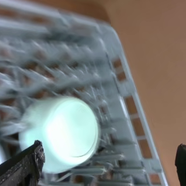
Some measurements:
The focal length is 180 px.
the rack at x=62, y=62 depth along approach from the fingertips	292mm
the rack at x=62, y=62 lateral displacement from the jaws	102mm to the left
